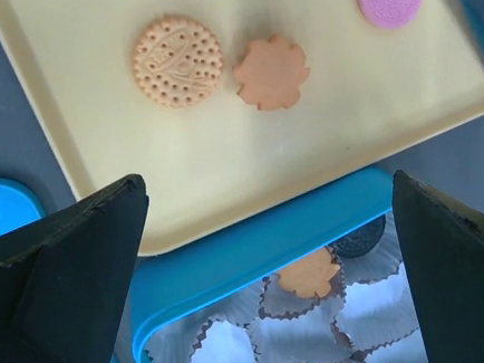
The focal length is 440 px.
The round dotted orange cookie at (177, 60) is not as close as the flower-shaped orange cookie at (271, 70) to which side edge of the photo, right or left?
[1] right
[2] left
1
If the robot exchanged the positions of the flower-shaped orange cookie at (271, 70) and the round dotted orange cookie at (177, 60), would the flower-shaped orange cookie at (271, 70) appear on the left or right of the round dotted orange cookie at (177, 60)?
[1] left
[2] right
1
